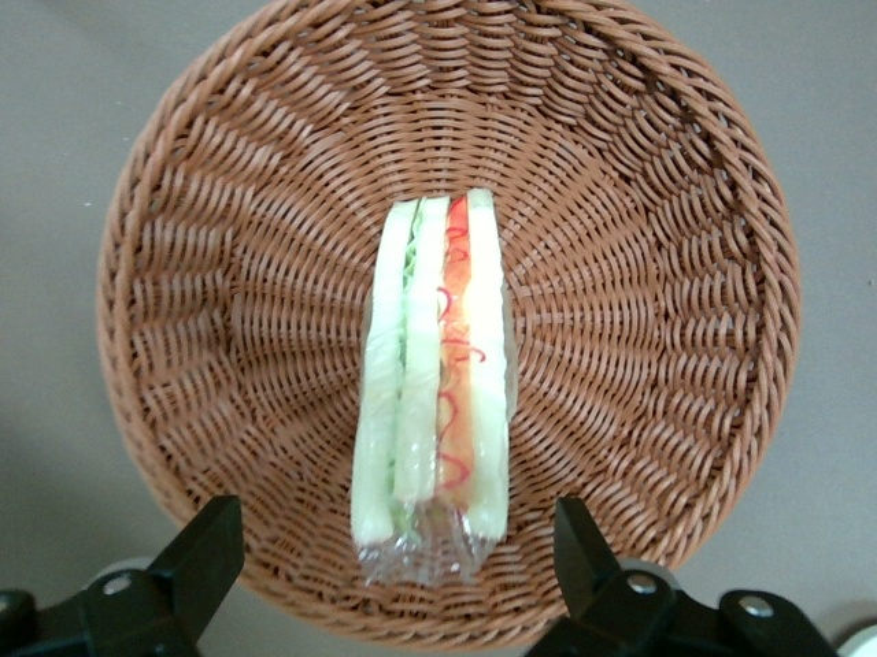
Q: Would the basket at x=221, y=274 be on the left or right hand side of a person facing the camera head-on?
(A) right (B) left
A: A
Q: If the camera rolled a half turn around its lens axis, which side of the image would the basket at x=221, y=274 be on, right or left?
(A) right (B) left
A: A
